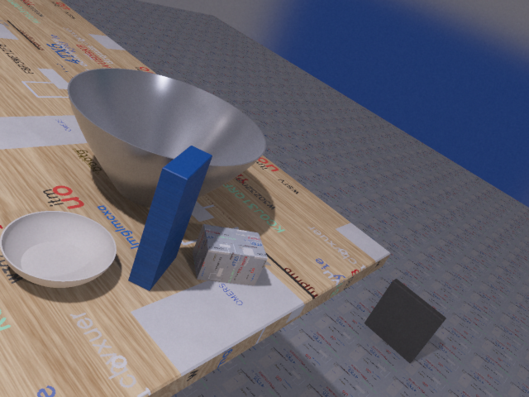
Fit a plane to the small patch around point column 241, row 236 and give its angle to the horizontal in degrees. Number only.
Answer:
0
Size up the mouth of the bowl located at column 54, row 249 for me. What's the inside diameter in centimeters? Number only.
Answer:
10
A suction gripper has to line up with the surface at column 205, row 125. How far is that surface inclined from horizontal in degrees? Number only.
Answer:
58
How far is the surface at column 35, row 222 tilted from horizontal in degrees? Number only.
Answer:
59
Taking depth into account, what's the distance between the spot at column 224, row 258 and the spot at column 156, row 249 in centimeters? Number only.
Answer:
8
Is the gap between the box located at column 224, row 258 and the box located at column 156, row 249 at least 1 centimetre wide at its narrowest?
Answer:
Yes.
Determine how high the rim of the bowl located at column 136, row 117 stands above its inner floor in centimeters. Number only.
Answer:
11
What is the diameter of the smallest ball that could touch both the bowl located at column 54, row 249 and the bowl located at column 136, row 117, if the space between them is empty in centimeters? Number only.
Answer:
6
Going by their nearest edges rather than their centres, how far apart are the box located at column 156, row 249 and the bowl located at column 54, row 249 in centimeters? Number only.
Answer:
2
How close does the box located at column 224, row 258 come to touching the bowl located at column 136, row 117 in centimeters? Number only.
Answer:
4
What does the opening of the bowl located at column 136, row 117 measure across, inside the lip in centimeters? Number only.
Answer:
24
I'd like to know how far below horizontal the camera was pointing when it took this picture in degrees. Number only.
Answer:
28
